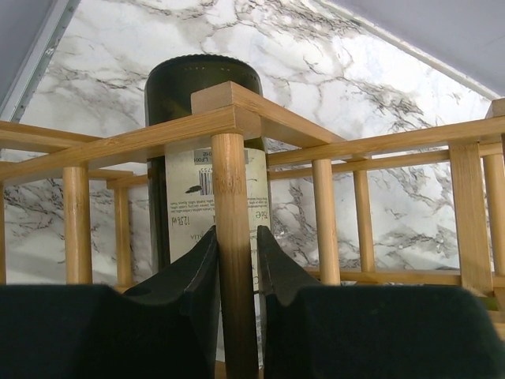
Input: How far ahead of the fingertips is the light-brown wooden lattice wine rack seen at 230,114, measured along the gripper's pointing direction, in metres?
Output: 0.023 m
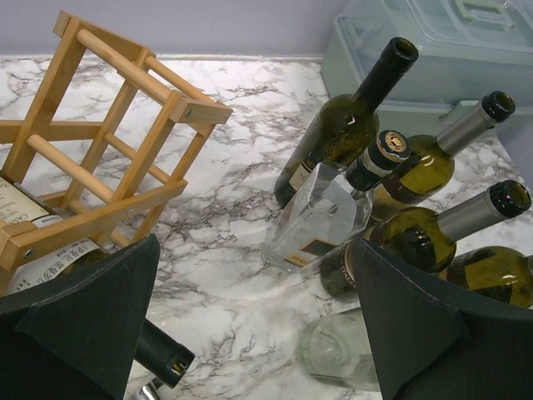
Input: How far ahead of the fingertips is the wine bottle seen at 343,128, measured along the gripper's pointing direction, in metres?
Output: 0.208 m
